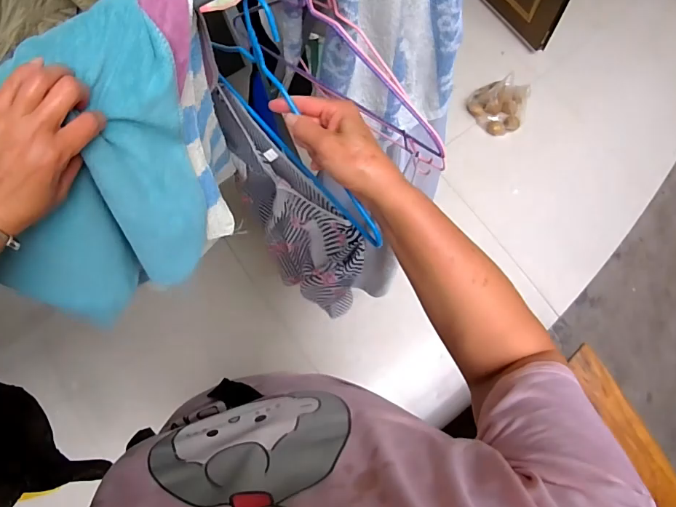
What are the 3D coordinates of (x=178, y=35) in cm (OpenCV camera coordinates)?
(-12.6, -17.2, 30.9)

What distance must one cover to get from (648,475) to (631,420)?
8.89 inches

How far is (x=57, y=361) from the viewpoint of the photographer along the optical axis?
134.8 cm

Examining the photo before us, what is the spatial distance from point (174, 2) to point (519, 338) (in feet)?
1.341

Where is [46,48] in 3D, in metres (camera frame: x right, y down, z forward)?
(-0.216, -0.145, 0.253)

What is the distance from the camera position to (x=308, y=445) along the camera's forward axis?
31.4cm

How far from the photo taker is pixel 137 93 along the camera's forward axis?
30.8 centimetres

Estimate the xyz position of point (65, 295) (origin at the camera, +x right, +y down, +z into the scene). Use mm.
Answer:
(-299, 57, 429)

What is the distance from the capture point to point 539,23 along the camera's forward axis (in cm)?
181.8

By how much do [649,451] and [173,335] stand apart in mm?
1571

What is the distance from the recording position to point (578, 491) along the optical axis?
0.210 metres

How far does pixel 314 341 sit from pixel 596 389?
910mm

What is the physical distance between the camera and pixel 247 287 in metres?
1.415

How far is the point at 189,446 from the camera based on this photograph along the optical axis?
32.4 centimetres

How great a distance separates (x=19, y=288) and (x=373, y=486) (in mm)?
378

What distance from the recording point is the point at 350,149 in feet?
1.272

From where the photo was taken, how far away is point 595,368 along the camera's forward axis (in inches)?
43.68
